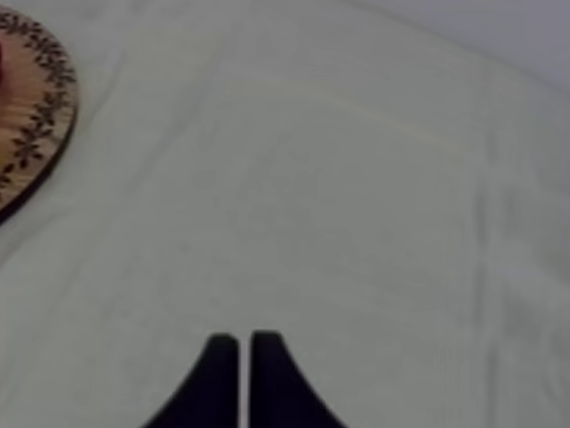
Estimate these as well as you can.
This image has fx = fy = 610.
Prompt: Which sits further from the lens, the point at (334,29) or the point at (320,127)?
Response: point at (334,29)

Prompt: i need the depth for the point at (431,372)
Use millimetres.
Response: 321

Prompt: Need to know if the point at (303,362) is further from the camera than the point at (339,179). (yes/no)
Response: No.

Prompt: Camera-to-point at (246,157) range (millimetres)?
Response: 408

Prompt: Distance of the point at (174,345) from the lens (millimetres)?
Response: 297

